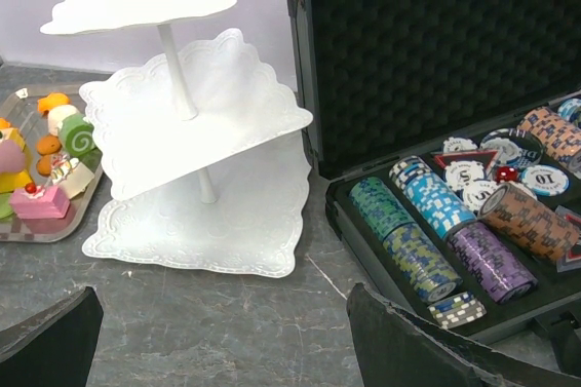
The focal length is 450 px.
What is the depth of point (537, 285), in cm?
37.0
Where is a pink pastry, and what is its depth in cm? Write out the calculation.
Location: (40, 202)
Opposite edges: (9, 201), (69, 201)
Apparent span = 69 − 9 = 60 px
Actual span ≈ 7.4 cm
Depth = focal length × actual span ÷ apparent span = 450 × 7.4 ÷ 60 = 55.5 cm
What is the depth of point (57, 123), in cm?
65.1
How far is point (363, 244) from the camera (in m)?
0.426
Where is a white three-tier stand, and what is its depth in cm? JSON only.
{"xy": [195, 115], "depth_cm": 44.9}
